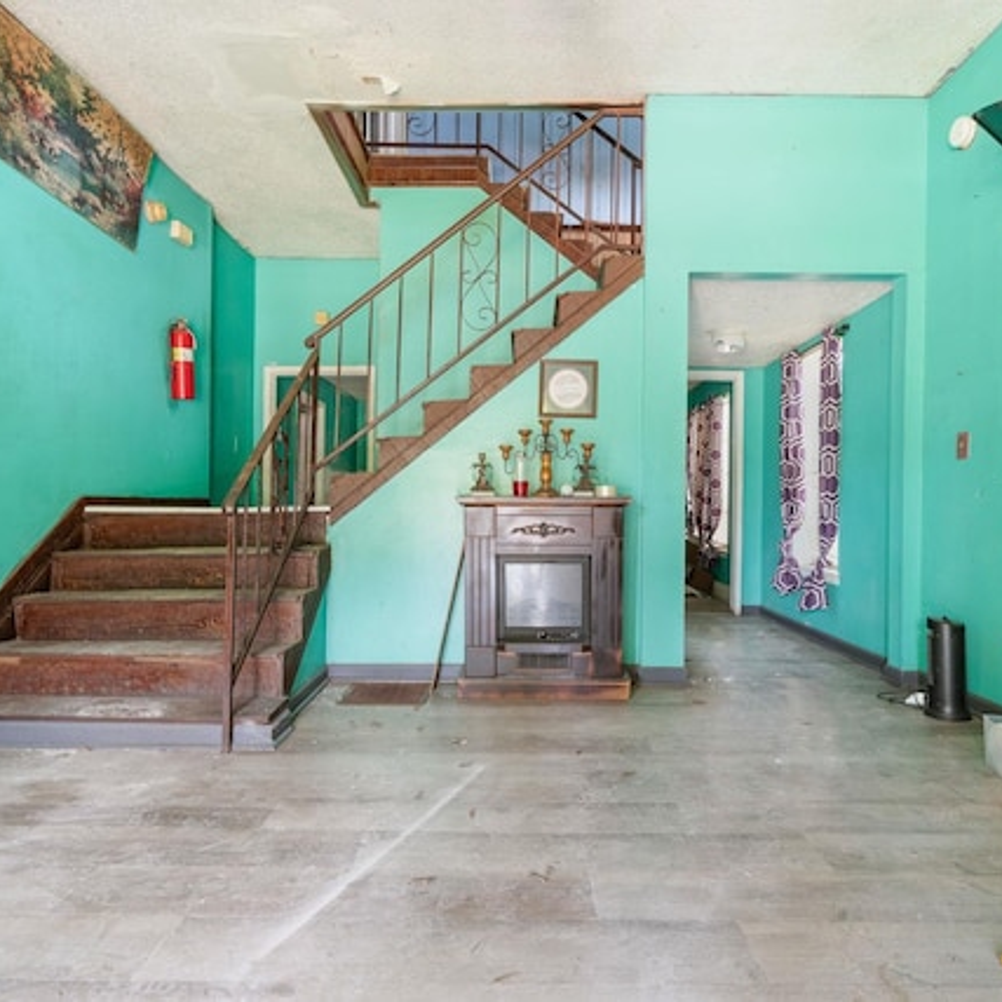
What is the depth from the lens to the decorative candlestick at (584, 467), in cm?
369.5
